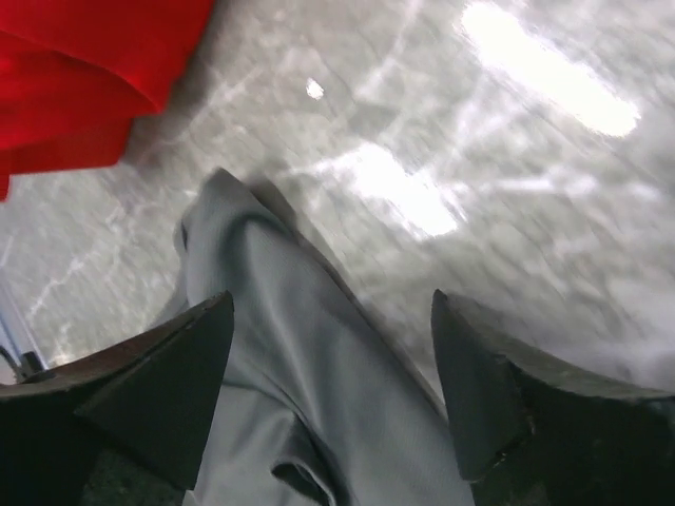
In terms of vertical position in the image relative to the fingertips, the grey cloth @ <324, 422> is further down.
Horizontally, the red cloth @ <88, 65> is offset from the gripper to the left.
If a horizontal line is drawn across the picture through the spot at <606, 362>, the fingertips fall above it.
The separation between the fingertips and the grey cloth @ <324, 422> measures 2.5 in.
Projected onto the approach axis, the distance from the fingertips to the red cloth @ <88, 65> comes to 3.6 in.
